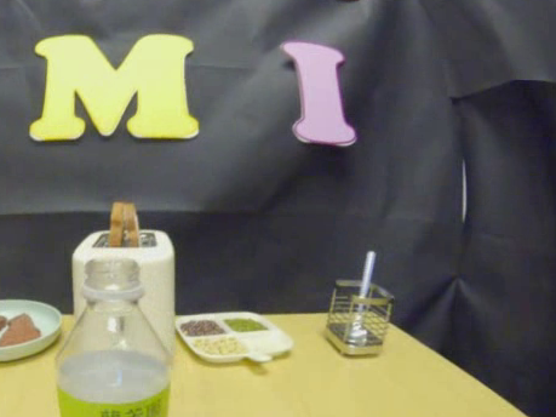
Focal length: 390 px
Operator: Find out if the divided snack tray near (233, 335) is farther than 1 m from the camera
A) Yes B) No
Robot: B
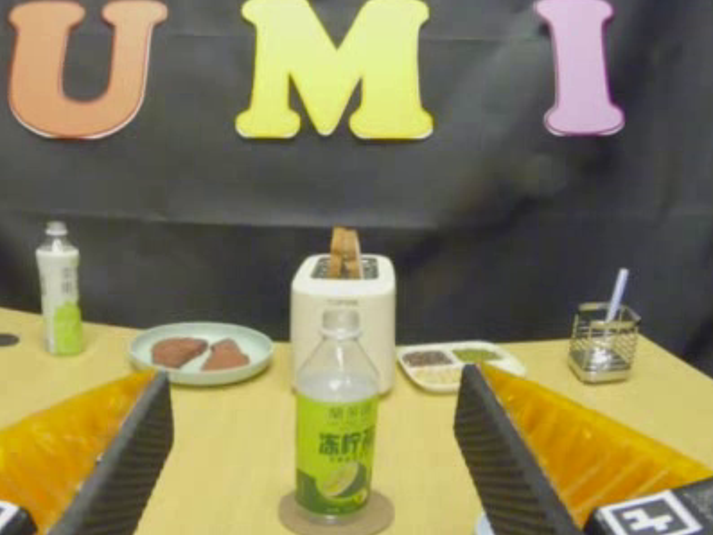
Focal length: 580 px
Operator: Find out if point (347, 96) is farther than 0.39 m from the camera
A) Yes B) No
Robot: A
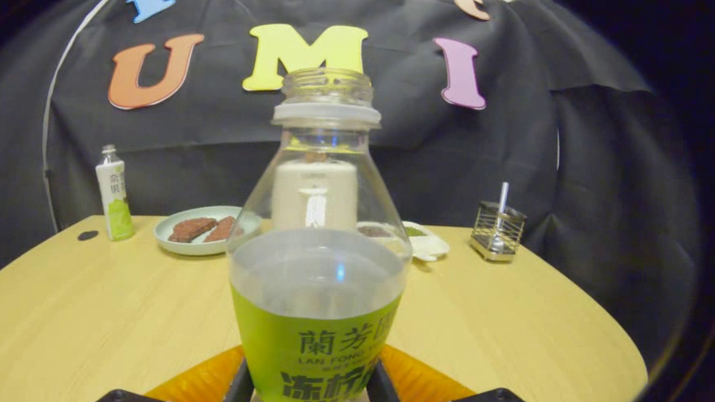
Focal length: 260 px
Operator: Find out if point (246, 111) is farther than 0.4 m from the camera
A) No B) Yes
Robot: B
